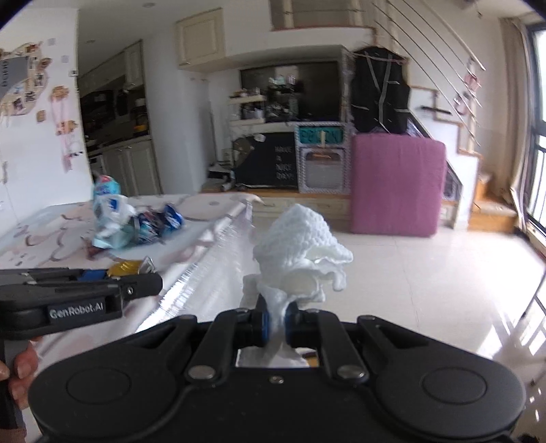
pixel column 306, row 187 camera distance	2.1 m
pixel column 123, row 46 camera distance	1.7 m
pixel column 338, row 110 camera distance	2.1 m
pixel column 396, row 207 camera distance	1.7 m
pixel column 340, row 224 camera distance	2.1 m
